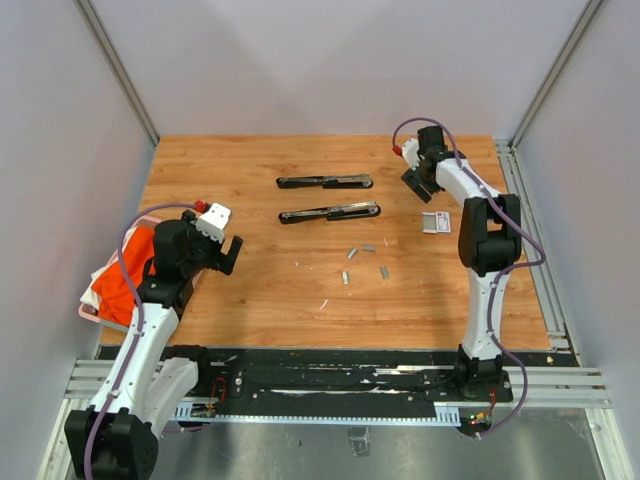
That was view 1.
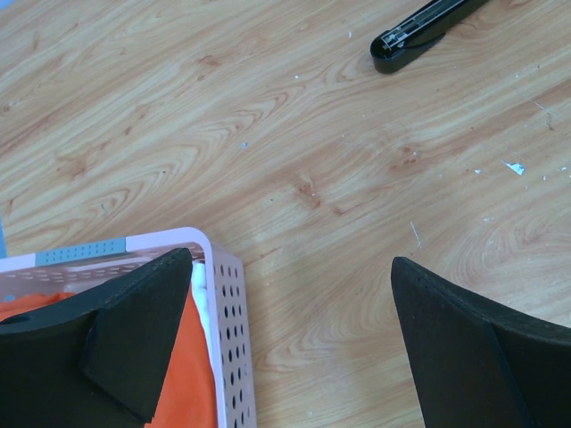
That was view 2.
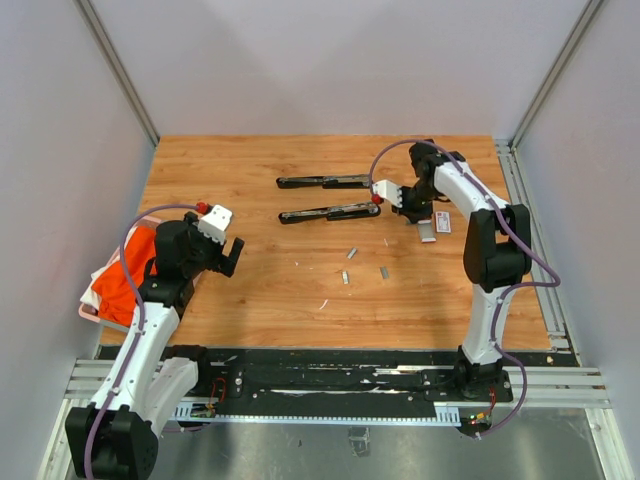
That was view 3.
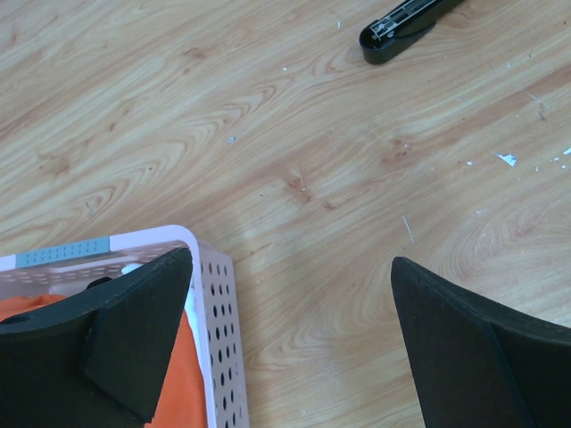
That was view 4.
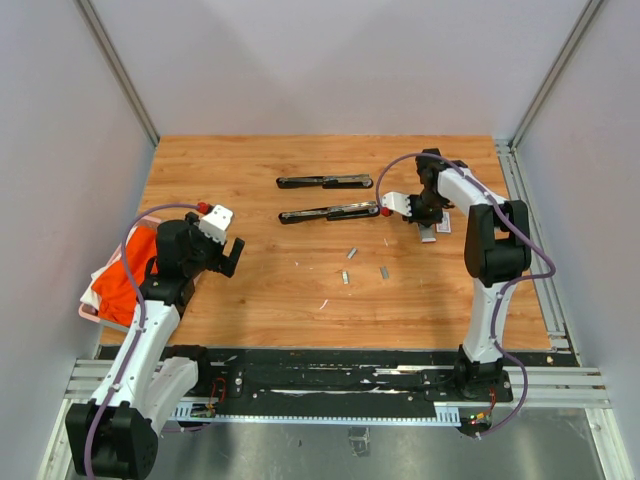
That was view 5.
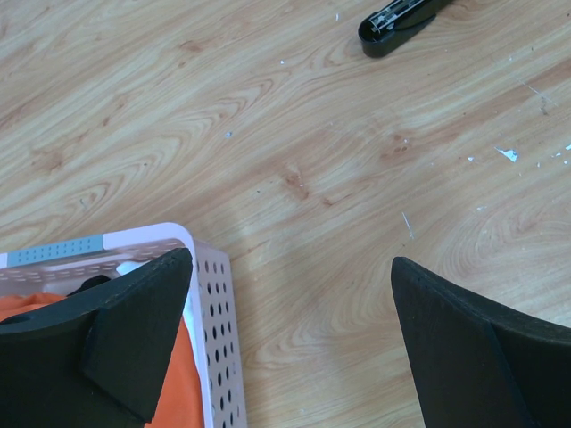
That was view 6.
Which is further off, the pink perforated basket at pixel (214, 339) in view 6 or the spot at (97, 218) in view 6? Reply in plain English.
The spot at (97, 218) in view 6 is further away.
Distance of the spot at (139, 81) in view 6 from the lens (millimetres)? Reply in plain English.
352 millimeters, roughly.
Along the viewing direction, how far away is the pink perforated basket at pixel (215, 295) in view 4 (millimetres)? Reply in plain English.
That's 247 millimeters.
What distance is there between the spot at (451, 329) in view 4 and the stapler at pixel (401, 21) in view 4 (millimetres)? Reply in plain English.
Just about 272 millimeters.
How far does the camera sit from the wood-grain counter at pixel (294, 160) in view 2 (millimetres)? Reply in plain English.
319 millimeters from the camera.
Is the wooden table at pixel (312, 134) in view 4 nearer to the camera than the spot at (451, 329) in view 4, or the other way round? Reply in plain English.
The closer one is the spot at (451, 329) in view 4.
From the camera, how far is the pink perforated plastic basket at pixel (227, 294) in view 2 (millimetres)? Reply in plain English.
That's 258 millimeters.
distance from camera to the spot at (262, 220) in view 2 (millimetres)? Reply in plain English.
The spot at (262, 220) in view 2 sits about 314 millimeters away.
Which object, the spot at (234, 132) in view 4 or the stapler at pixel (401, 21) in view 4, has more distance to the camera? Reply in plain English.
It's the spot at (234, 132) in view 4.
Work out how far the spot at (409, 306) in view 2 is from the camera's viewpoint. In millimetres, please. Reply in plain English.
Close to 125 millimeters.
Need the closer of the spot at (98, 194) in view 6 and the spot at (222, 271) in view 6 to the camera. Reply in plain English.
the spot at (222, 271) in view 6
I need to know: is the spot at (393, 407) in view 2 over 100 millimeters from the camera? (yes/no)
yes
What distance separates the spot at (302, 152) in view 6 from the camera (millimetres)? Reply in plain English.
301 millimeters, roughly.
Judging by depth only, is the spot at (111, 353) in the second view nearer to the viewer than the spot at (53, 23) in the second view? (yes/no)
yes
